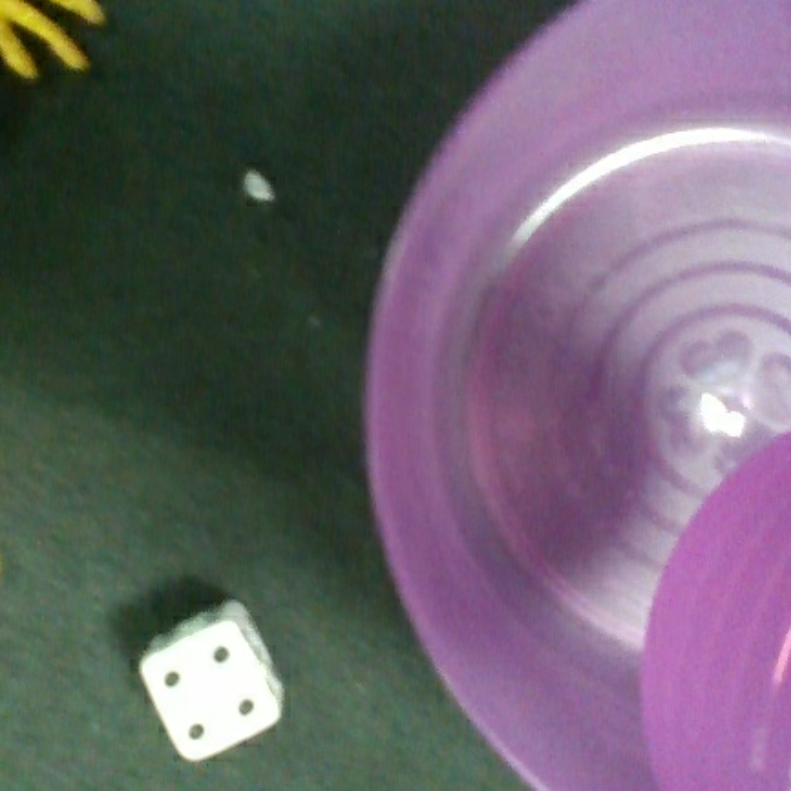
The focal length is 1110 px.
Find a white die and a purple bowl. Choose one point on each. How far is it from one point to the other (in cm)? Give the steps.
White die: at (209, 676), depth ≈ 16.6 cm
Purple bowl: at (636, 278), depth ≈ 18.0 cm
Gap in the image plane ≈ 9.1 cm
Depth gap = 18.0 − 16.6 = 1.4 cm
Straight-line distance = √(gap in the image plane² + depth gap²) = √(9.1² + 1.4²) = 9.2 cm
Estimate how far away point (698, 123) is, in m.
0.18
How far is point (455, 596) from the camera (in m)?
0.15
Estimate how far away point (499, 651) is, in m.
0.15
